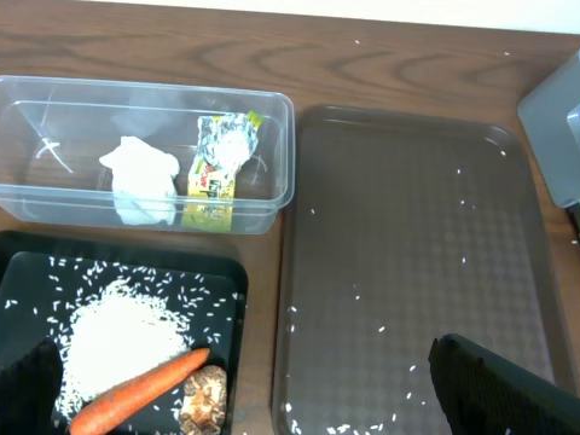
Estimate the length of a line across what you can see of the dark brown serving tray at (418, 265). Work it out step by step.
True size: about 30.5 cm
Edges: (283, 270), (552, 274)
Size in pixels = sqrt((552 - 283)^2 + (274 - 270)^2) = 269 px
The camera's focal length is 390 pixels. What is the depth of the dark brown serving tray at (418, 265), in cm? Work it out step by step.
Depth = focal length * true size / size in pixels = 390 * 30.5 / 269 = 44.2 cm
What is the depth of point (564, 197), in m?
0.466
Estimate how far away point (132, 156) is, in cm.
45.6
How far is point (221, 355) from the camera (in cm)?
38.7
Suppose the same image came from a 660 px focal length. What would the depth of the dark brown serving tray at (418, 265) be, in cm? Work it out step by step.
Depth = focal length * true size / size in pixels = 660 * 30.5 / 269 = 74.8 cm
